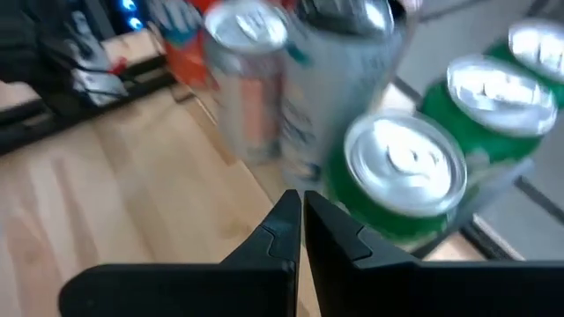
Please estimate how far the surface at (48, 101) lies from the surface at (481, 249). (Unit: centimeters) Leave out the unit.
64.8
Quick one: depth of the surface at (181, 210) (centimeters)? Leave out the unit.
38.9
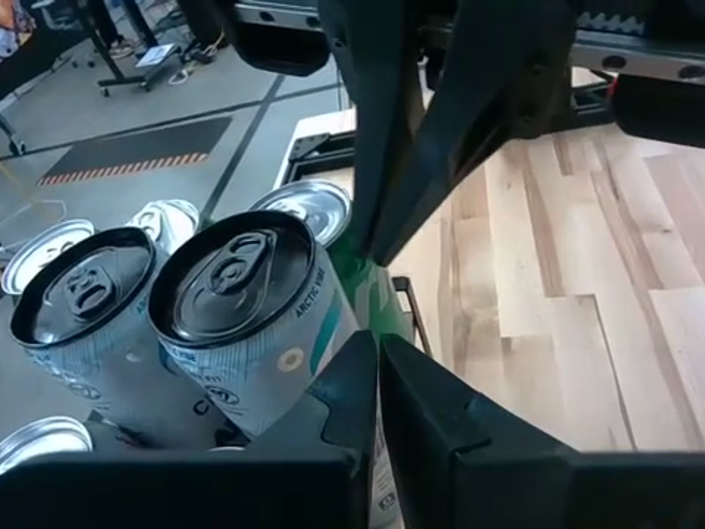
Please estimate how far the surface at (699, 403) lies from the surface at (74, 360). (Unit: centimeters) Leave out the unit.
41.7
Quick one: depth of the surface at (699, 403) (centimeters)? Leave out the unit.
36.3
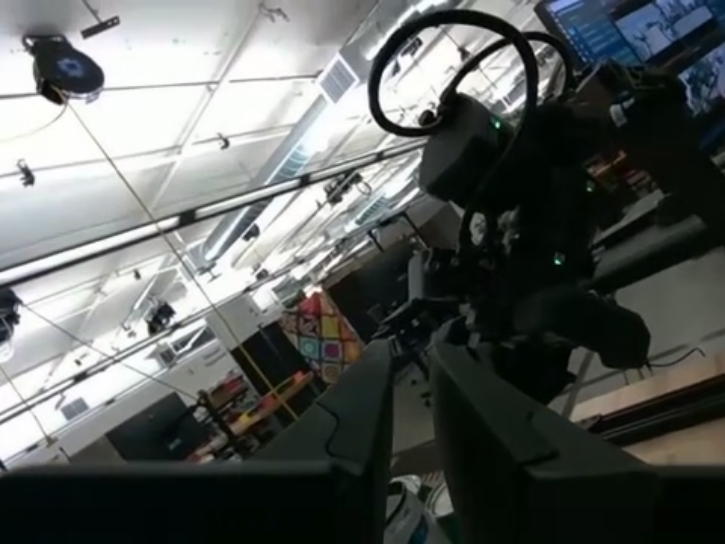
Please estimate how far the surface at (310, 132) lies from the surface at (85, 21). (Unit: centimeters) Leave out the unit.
220.8
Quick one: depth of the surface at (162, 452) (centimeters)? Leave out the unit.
303.7
